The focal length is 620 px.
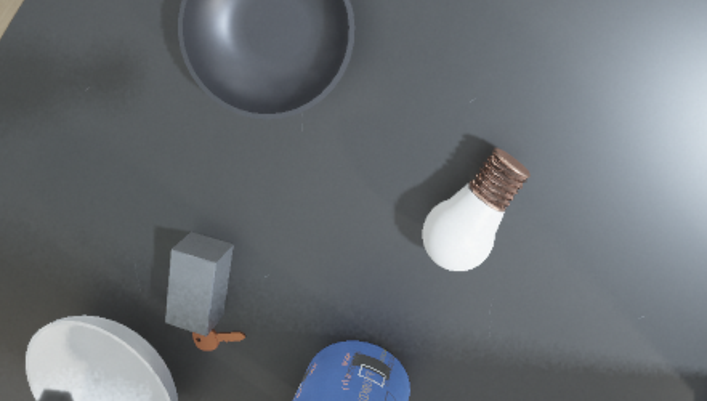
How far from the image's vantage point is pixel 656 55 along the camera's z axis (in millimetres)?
317

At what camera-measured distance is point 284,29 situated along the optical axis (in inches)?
13.73

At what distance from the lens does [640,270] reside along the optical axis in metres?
0.358

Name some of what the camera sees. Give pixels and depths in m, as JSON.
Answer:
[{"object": "key", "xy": [215, 339], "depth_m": 0.429}, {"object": "block", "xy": [197, 283], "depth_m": 0.382}, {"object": "bowl", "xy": [266, 28], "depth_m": 0.350}, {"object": "bulb", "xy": [473, 214], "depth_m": 0.331}]

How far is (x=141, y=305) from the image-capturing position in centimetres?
43.6

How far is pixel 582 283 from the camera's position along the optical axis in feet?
1.207

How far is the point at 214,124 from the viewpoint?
38.0cm

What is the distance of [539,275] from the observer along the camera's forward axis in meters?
0.372
